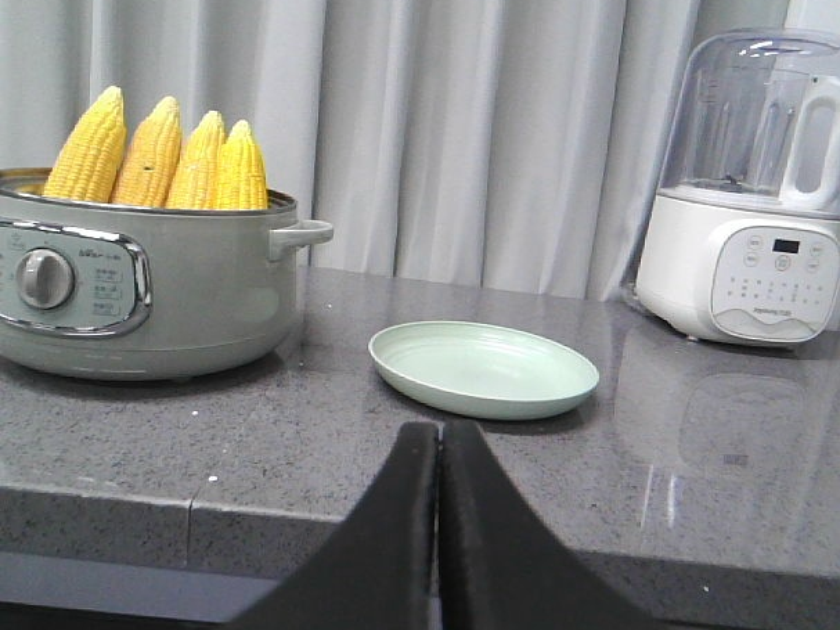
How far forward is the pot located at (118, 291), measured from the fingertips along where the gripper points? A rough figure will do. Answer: 33 centimeters
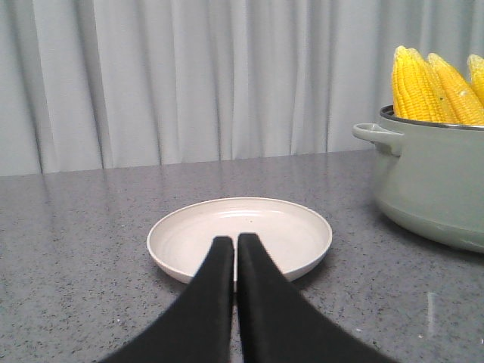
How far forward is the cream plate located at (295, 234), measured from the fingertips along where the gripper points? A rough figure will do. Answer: 27 centimeters
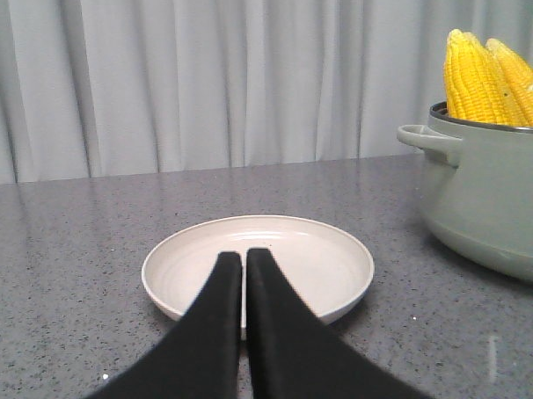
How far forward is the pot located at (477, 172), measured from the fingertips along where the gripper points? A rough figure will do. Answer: 23 centimeters
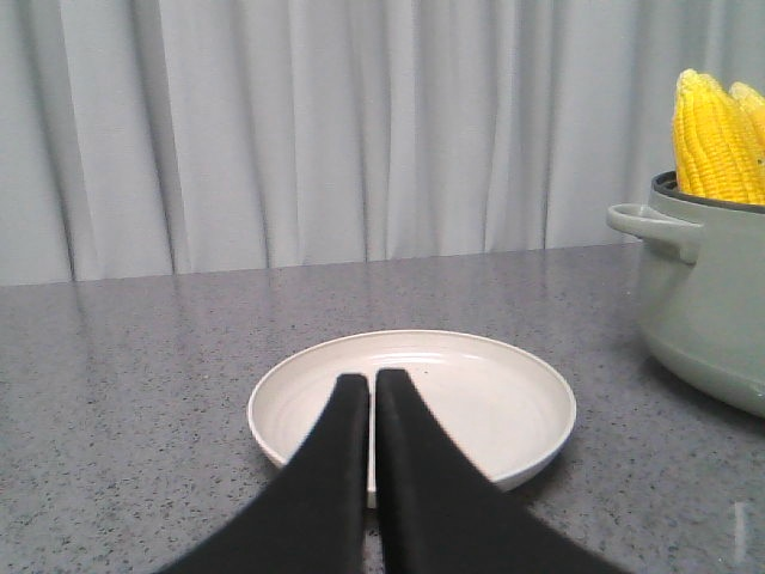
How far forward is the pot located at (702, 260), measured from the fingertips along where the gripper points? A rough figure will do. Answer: 23 centimeters
